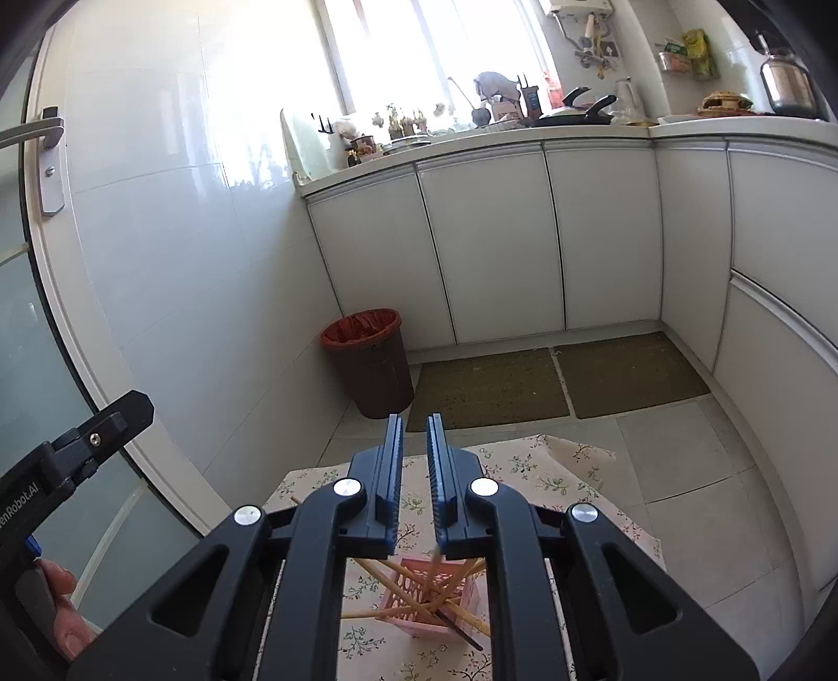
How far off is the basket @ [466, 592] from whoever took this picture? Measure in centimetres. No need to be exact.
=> 22
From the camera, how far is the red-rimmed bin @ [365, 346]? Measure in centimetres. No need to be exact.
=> 91
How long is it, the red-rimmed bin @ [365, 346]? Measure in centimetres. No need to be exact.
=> 37
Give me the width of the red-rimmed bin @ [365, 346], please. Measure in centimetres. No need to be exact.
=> 22
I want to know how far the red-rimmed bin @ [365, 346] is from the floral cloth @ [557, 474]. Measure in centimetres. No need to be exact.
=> 64
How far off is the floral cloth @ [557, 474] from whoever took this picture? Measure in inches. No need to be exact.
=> 16
